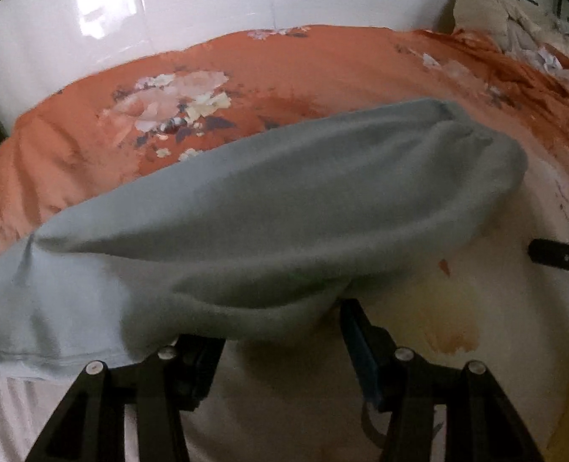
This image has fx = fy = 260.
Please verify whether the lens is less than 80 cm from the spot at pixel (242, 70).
Yep
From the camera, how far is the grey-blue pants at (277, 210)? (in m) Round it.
About 0.17 m
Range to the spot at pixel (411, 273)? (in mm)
About 145 mm
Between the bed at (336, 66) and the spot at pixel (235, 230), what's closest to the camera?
The spot at pixel (235, 230)
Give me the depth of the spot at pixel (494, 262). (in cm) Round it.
About 14 cm
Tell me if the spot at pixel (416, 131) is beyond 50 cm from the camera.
Nope
